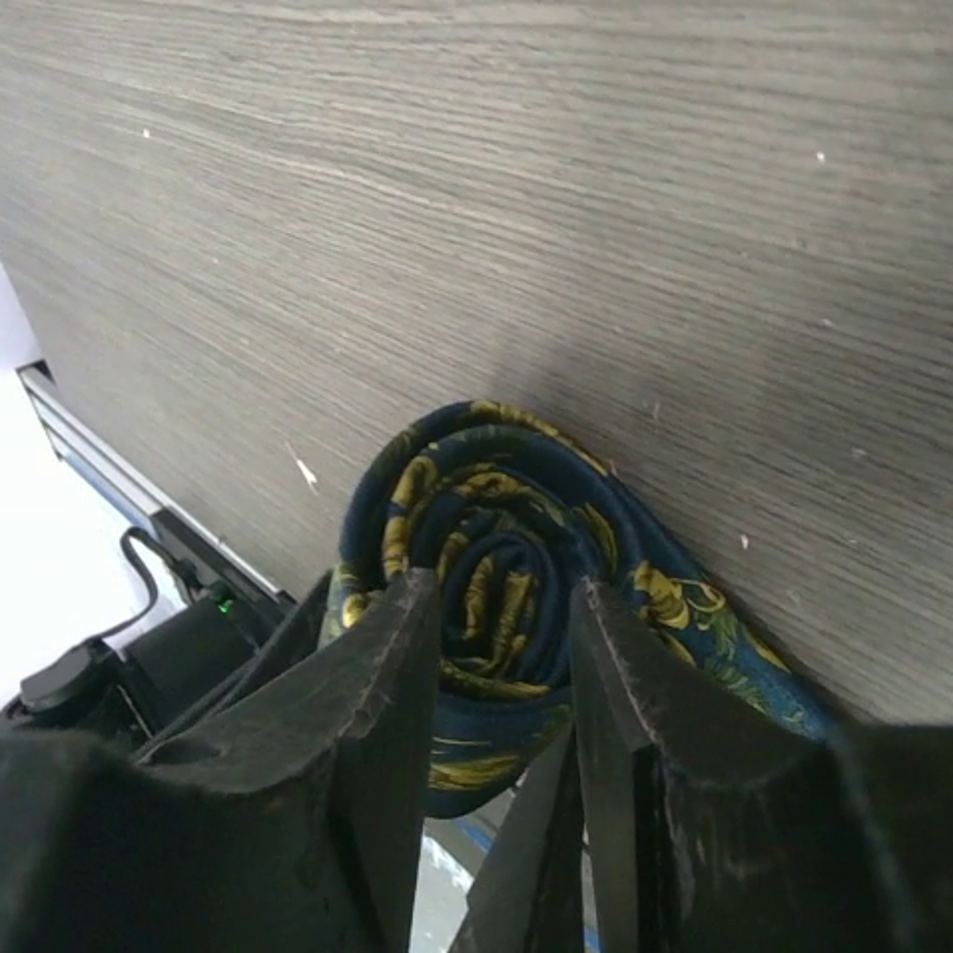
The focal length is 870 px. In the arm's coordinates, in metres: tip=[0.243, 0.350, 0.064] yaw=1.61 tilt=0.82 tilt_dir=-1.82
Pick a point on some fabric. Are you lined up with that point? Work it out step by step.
Fabric: pixel (485, 503)
Where the gripper would land if lowered straight down: (685, 468)
Error right in the picture: about -0.027 m
Error up in the picture: about -0.008 m
Picture right, in the arm's axes = (cos(yaw), sin(yaw)) = (cos(1.61), sin(1.61)) = (-0.039, 0.999)
Picture up, in the arm's axes = (-sin(yaw), cos(yaw)) = (-0.999, -0.039)
Move = error right * picture right + error up * picture up = -0.027 * (-0.039, 0.999) + (-0.008) * (-0.999, -0.039) = (0.009, -0.027) m
New position = tip + move = (0.243, 0.350) + (0.009, -0.027) = (0.252, 0.323) m
Distance to move = sqrt(0.009^2 + (-0.027)^2) = 0.028 m
Lined up (within 0.02 m)? 0.028 >= 0.02, so no
